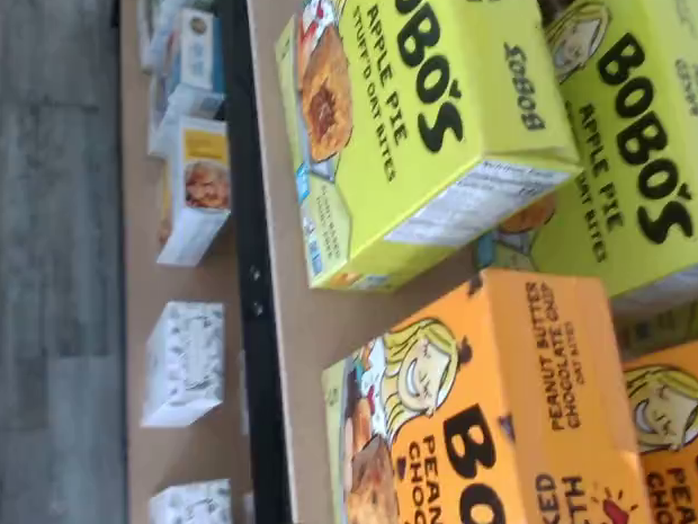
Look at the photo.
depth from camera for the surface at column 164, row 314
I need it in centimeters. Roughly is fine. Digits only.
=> 81
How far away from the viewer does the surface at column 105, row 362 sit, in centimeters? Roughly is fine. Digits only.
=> 99
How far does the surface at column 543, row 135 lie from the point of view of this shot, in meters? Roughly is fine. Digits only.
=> 0.24
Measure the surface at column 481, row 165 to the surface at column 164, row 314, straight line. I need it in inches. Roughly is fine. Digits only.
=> 25
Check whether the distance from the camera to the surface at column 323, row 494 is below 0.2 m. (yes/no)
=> no
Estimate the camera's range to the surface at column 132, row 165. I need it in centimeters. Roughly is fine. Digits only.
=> 104
